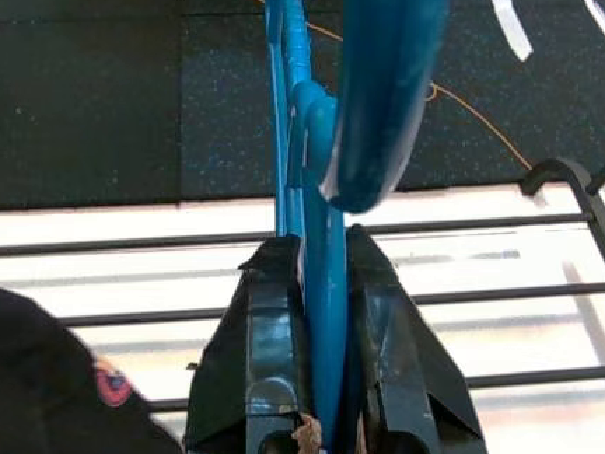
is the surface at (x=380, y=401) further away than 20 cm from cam no
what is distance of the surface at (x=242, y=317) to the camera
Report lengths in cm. approx. 7.6 cm
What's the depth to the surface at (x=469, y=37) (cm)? approx. 109.8 cm
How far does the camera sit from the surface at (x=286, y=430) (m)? approx. 0.065 m
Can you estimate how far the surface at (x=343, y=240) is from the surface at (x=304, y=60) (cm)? approx. 4.4 cm
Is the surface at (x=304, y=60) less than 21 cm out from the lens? yes
